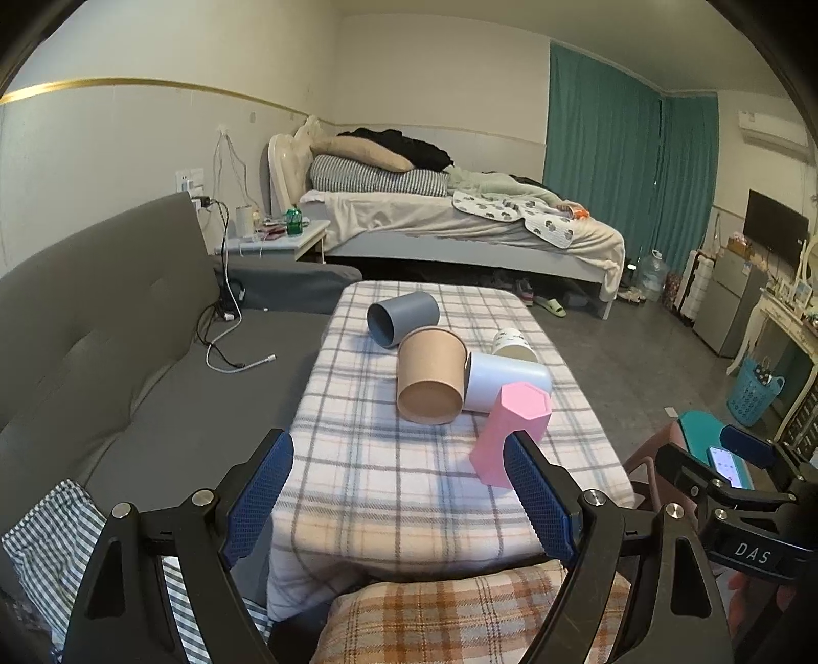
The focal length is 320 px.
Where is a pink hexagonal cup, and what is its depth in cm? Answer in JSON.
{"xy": [521, 406], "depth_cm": 25.5}
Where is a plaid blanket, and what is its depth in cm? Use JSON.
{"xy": [384, 496], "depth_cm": 27.9}
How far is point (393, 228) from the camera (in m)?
1.615
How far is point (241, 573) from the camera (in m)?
0.343
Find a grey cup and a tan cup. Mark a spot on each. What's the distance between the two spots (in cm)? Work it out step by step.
Grey cup: at (390, 319), depth: about 49.1 cm
Tan cup: at (430, 353), depth: about 35.1 cm
Offset across the image: about 7.0 cm
Depth offset = 49.1 - 35.1 = 14.0 cm
Straight-line distance = sqrt(offset across the image^2 + depth offset^2) = sqrt(7.0^2 + 14.0^2) = 15.7 cm
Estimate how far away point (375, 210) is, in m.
1.577
